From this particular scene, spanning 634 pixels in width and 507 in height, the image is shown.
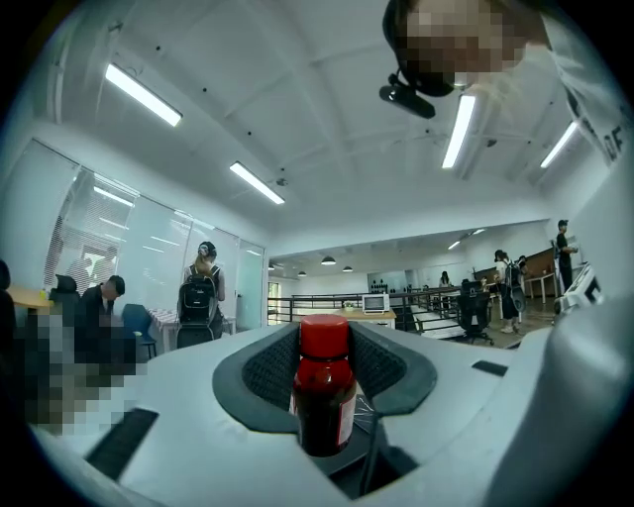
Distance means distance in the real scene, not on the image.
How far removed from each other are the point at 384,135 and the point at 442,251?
4150 mm

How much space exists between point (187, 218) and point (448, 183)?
547.5cm

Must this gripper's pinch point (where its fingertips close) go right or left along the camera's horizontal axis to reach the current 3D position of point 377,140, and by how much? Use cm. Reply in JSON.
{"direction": "right", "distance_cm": 107.3}

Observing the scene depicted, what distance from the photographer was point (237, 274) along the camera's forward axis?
3022 mm

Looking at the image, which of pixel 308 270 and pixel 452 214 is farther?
pixel 308 270

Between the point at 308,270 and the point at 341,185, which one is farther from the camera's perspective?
the point at 308,270

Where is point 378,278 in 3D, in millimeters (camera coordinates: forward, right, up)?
(4783, 1953, -919)

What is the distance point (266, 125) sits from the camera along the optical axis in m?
2.003

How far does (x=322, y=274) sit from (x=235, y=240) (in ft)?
10.280

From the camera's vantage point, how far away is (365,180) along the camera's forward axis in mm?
3377

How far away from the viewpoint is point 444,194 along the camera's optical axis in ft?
8.889

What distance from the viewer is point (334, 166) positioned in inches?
118.03

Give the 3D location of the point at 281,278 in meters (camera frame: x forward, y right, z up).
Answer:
(5.528, -1.477, -1.042)

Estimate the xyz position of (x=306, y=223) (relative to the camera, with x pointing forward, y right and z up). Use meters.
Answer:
(3.866, -0.369, 0.742)

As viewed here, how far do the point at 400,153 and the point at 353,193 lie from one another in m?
1.425

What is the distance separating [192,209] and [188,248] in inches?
28.04

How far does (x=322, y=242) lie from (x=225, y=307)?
2.562 meters

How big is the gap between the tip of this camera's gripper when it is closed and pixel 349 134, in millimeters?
3114

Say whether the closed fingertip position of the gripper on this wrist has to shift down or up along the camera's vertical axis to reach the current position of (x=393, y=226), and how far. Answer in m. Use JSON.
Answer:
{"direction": "up", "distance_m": 0.598}

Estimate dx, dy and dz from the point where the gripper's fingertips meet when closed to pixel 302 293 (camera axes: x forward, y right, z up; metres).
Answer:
(5.185, -0.664, -1.486)

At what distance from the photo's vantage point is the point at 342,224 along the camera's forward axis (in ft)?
11.404

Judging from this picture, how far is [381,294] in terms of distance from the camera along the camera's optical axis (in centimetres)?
229.0

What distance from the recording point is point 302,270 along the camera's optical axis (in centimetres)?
536.3

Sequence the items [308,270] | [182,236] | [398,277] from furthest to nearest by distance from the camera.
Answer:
[308,270]
[398,277]
[182,236]

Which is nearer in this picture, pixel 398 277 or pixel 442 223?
pixel 442 223

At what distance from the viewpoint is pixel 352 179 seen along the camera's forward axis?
335.3 cm

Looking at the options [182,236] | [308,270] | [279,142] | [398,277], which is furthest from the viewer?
[308,270]
